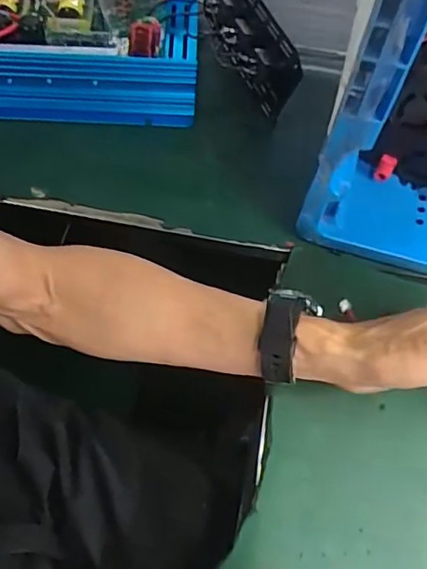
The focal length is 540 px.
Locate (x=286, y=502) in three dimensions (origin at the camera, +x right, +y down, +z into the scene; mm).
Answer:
(54, 164, 418)

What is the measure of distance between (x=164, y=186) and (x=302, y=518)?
0.33m

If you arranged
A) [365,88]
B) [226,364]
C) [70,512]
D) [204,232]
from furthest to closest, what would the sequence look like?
[204,232]
[70,512]
[226,364]
[365,88]

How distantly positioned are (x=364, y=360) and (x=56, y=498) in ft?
0.97

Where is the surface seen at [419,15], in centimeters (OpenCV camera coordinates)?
(12.2, -16.1, 32.8)

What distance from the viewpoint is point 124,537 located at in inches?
19.04

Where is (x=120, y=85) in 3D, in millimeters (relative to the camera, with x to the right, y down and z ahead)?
(-98, -210, 563)

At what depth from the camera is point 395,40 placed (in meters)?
0.34

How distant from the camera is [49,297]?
0.43 m

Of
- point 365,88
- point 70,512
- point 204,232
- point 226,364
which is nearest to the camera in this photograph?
point 365,88

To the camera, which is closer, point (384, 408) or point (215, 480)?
point (384, 408)

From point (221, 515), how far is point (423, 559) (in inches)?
6.79

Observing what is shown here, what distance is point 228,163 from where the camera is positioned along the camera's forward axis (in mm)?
590

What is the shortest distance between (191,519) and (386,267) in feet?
0.97

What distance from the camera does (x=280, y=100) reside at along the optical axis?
0.60 metres

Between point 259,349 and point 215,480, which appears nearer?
point 259,349

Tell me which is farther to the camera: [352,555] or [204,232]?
[204,232]

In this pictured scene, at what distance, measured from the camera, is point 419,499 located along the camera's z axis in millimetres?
430

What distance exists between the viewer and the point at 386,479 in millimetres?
435

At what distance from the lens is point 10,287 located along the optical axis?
412 mm

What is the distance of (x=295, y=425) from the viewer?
447 millimetres

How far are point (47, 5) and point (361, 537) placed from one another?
1.991ft

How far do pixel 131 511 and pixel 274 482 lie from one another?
15.2 cm
